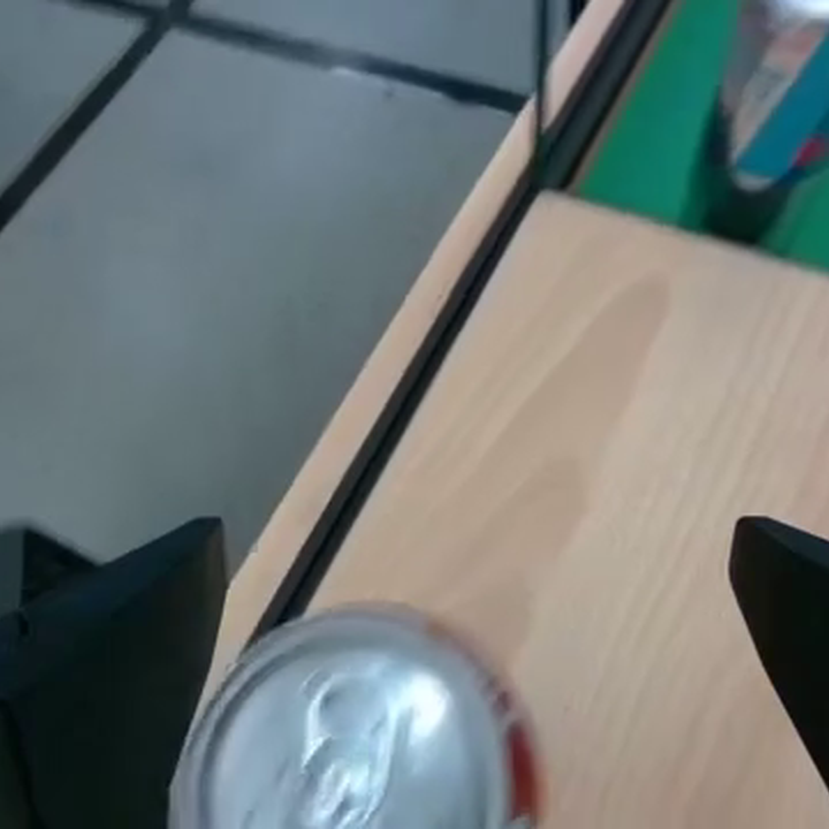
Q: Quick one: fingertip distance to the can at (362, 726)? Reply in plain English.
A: From the fingertips, the distance to the can at (362, 726) comes to 3.7 centimeters.
